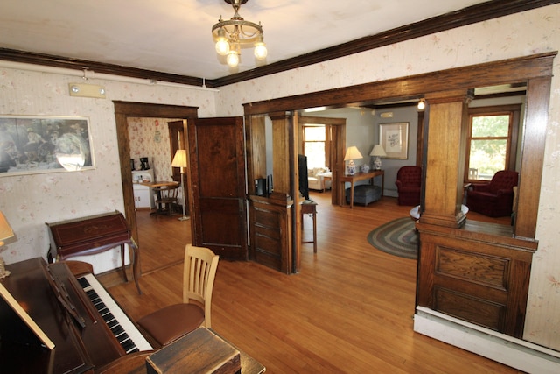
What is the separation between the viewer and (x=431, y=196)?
241cm

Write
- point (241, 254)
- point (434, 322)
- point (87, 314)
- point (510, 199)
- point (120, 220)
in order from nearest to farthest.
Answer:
point (87, 314), point (434, 322), point (120, 220), point (241, 254), point (510, 199)

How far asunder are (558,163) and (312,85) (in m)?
2.13

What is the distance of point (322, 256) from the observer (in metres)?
4.21

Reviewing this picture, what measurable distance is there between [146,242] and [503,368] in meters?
4.86

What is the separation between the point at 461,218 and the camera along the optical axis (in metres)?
2.41

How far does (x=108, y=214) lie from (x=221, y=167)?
145cm

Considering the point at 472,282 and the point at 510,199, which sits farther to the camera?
the point at 510,199

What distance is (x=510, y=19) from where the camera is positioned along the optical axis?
196 centimetres

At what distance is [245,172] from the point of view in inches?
158

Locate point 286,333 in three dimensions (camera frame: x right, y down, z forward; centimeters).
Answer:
(6, 128, 256)

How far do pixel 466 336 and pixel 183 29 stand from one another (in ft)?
10.8

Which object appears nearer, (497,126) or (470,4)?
(470,4)

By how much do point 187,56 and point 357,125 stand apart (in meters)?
5.51

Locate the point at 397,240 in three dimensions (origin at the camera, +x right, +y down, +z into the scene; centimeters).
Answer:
(191, 87, 474)

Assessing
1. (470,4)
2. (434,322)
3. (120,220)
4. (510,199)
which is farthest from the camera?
(510,199)

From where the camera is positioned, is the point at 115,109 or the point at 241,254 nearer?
the point at 115,109

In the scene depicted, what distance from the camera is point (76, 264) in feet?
7.53

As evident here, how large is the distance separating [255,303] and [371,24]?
278 centimetres

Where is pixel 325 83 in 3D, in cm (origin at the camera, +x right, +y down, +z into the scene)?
(48, -107, 303)

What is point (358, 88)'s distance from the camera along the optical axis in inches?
109

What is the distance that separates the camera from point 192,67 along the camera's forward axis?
3.48 meters

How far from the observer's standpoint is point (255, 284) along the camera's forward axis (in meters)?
3.45
